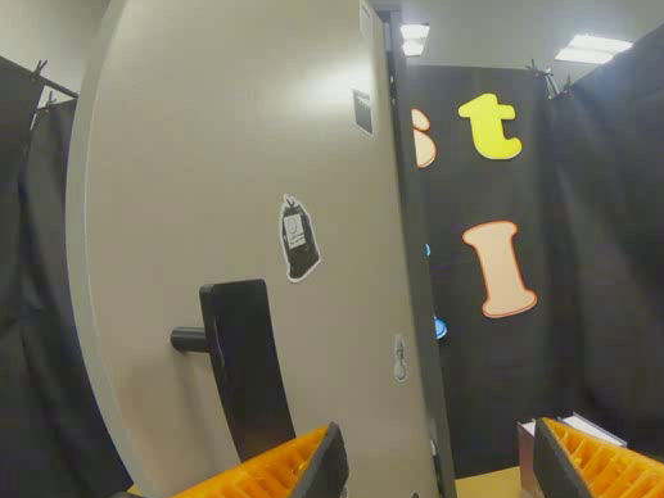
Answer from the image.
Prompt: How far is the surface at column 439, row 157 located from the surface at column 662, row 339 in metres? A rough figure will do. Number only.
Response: 0.89

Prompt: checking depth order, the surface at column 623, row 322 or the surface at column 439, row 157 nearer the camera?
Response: surface at column 623, row 322

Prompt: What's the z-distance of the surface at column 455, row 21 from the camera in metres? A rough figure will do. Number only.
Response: 2.46

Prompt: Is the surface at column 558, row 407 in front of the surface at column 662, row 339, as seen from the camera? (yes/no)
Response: No

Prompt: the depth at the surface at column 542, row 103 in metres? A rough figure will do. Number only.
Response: 1.24

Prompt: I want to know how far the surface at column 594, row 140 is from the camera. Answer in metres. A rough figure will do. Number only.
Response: 1.03

